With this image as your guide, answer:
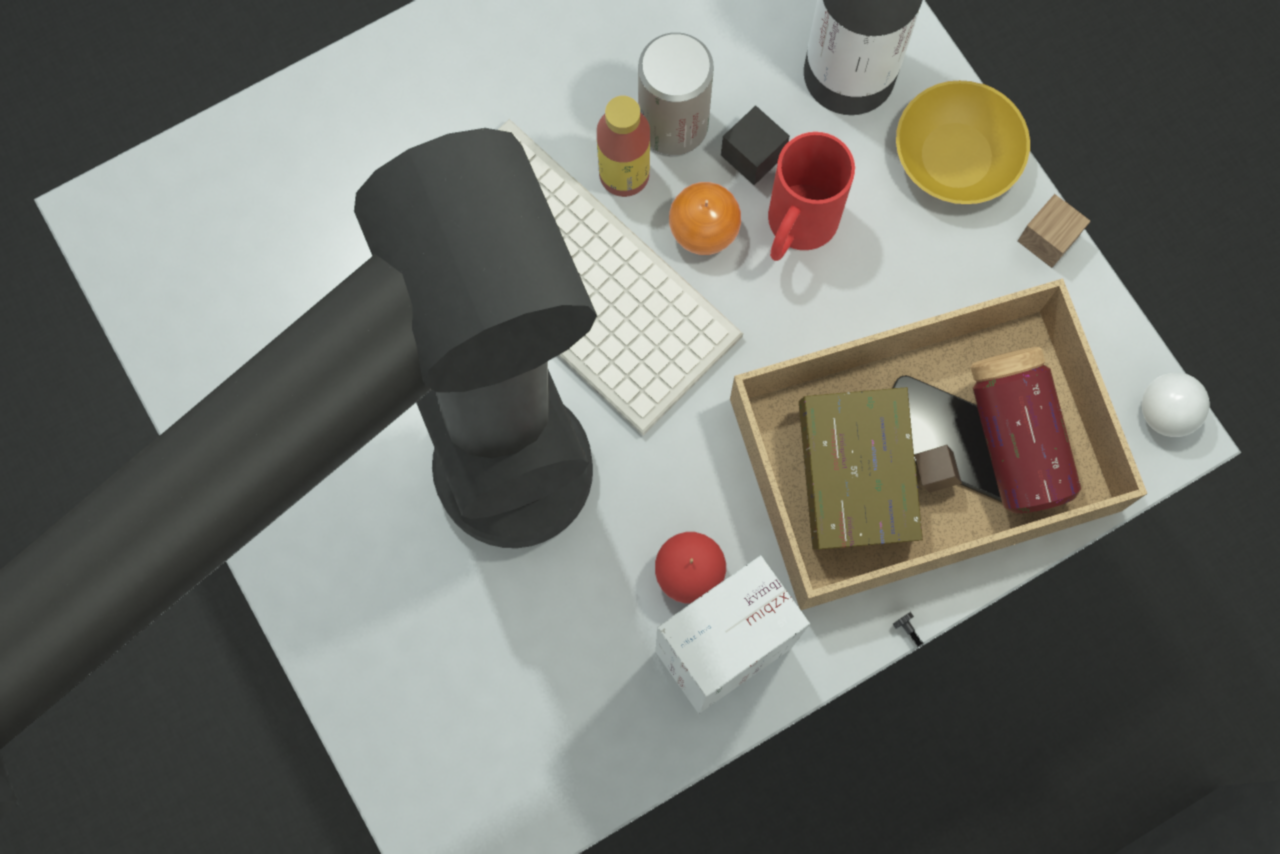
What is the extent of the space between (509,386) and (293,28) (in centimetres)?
135.0

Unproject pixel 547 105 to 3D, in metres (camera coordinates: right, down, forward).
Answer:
(-0.087, -0.303, 1.537)

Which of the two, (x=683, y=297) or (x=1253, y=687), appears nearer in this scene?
(x=683, y=297)

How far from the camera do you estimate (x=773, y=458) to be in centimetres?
144.9

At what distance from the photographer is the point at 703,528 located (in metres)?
1.436

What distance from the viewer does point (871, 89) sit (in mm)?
1485

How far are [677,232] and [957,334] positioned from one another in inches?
10.58

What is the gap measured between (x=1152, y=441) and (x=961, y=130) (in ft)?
1.108

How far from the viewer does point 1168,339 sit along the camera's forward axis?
83.74 inches

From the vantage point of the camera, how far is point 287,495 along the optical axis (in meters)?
0.943

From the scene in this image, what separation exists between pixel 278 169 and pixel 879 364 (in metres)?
0.586

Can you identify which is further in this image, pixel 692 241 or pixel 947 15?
pixel 947 15

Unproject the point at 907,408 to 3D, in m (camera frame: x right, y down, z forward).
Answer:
(0.228, -0.016, 1.386)

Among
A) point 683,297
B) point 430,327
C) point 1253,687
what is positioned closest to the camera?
point 430,327

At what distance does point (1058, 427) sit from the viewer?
1370mm

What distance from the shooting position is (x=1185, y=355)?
2121mm

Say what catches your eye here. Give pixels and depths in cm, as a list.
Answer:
- jar (1025, 431): 136.2 cm
- cube (937, 468): 140.2 cm

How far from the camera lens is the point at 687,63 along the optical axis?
4.639 ft
